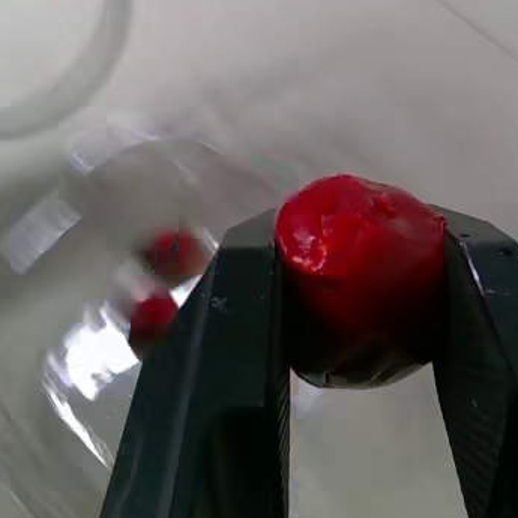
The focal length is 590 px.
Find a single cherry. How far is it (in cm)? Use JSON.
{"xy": [359, 268], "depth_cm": 7.3}
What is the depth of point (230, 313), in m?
0.064
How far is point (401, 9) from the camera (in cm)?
41.1
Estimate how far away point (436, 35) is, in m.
0.392
